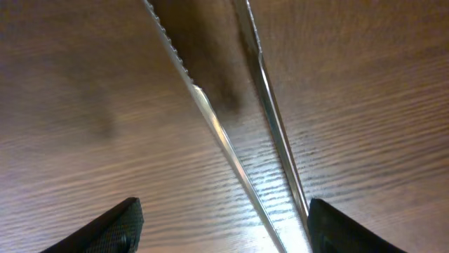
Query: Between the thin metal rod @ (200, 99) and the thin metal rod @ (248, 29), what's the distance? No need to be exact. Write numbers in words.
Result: Five centimetres
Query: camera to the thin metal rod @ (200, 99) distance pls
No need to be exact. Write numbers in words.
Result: Thirteen centimetres
